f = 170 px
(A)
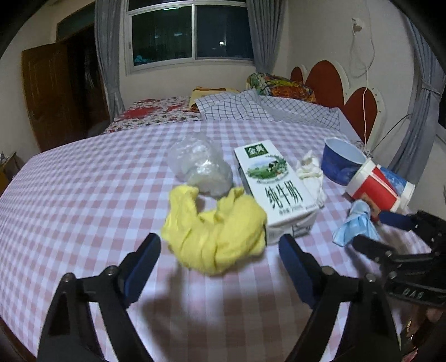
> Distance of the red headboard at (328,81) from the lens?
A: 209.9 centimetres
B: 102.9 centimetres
B: 102.9 centimetres
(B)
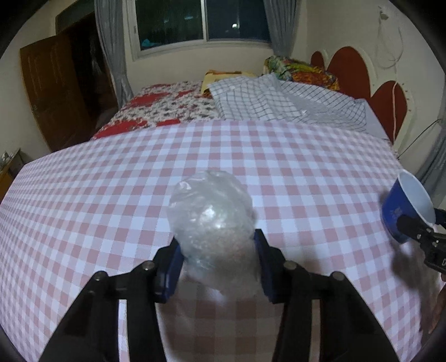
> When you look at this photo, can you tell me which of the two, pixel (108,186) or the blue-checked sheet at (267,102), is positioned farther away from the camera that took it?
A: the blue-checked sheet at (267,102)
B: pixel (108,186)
A: the blue-checked sheet at (267,102)
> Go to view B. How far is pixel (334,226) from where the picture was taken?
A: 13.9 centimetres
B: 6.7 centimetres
A: 13.9 centimetres
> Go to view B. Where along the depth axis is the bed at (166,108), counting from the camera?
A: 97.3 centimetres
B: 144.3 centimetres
A: 97.3 centimetres
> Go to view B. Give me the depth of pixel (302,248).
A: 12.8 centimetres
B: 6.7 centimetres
A: 12.8 centimetres
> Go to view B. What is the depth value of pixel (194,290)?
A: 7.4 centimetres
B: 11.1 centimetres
B: 11.1 centimetres
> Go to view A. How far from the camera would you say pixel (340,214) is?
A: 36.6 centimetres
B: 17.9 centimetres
B: 17.9 centimetres
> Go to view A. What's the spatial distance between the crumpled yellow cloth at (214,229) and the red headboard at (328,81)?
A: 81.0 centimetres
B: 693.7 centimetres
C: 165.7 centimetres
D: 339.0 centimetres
C: 165.7 centimetres
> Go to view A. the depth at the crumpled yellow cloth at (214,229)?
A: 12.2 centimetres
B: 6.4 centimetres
A: 12.2 centimetres
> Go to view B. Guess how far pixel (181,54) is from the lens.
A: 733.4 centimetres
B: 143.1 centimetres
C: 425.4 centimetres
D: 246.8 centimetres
B: 143.1 centimetres
